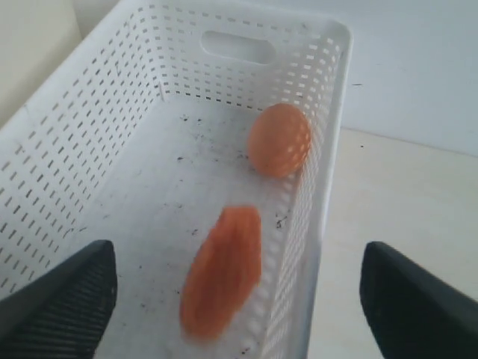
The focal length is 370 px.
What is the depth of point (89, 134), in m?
0.23
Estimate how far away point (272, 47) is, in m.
0.25
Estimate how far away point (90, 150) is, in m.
0.23
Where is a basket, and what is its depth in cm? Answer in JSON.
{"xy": [123, 152], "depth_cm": 26.7}
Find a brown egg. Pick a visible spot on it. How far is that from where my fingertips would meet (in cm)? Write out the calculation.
Where the fingertips would meet: at (242, 268), depth ≈ 12.0 cm
Brown egg: at (279, 134), depth ≈ 23.9 cm
Forward = object depth - fingertip depth = 23.9 - 12.0 = 11.9 cm
Right of the fingertips ≈ 2.6 cm
Down from the fingertips ≈ -5.3 cm
Total distance = sqrt(forward^2 + right^2 + down^2) = sqrt(11.9^2 + 2.6^2 + (-5.3)^2) = 13.3 cm
